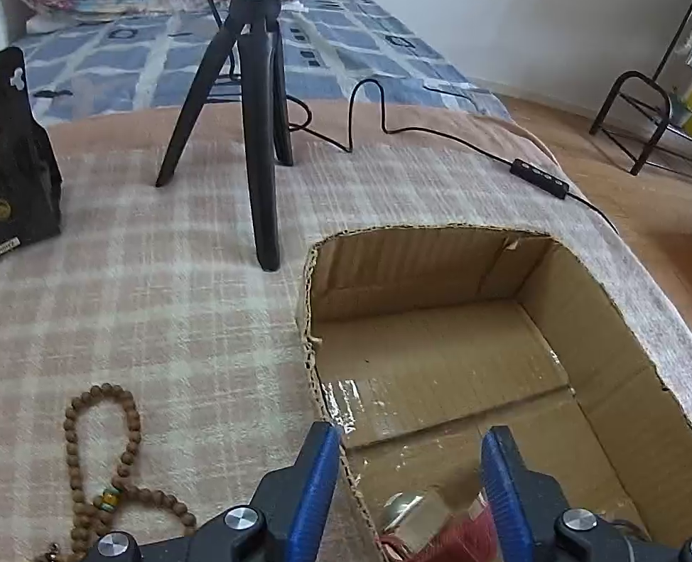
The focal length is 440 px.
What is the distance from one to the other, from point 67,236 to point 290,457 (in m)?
0.234

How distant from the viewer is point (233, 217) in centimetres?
32.1

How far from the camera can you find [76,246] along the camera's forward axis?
27.5cm

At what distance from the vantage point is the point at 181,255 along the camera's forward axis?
0.937 feet

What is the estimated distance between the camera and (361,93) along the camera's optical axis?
56.5cm

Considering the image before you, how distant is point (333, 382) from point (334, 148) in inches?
10.32

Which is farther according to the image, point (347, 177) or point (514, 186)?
point (514, 186)

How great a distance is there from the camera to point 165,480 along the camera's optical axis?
0.181 metres

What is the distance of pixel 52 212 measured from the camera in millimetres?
266

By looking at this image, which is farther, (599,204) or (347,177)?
(599,204)

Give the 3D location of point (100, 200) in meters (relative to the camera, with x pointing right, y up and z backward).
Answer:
(-0.201, 0.069, -0.313)

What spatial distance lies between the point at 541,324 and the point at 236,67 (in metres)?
0.558

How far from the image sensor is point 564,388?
247 mm

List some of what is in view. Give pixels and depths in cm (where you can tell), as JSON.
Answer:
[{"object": "ring-light tripod", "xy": [256, 89]}, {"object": "red-strapped watch", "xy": [440, 544]}, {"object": "brown bead necklace", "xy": [100, 438]}, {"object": "open cardboard box", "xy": [646, 374], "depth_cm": 19.8}]

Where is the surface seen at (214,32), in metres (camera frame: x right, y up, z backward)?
(-0.266, 0.481, -0.724)

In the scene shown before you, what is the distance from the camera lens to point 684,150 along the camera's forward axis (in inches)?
75.56

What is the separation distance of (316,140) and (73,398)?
0.319 meters
